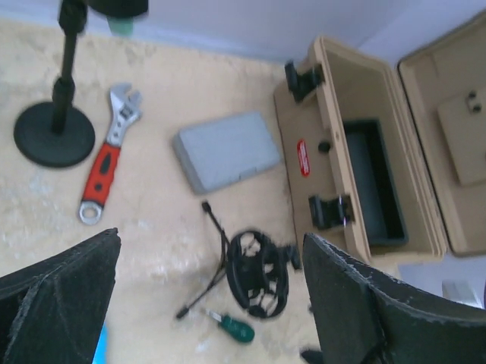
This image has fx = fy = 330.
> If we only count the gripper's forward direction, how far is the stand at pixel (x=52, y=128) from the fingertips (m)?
Roughly 0.291 m
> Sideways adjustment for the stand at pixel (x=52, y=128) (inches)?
Left by 9.6 in
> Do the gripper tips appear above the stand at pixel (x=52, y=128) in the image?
No
